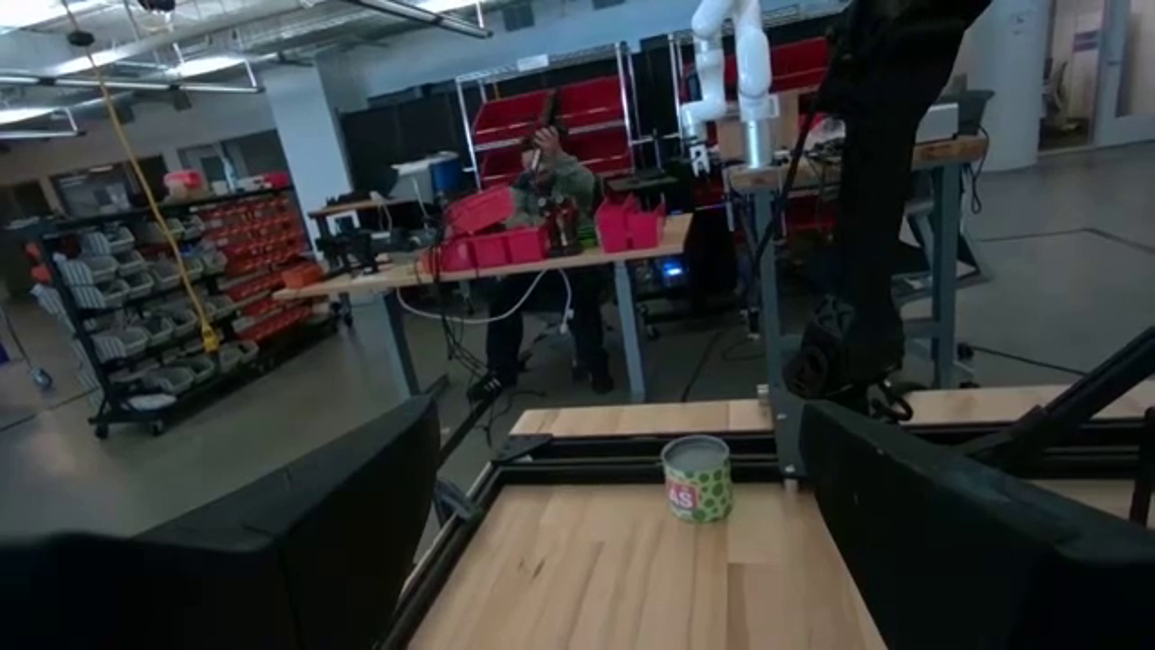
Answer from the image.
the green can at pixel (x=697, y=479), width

About 0.061 m.

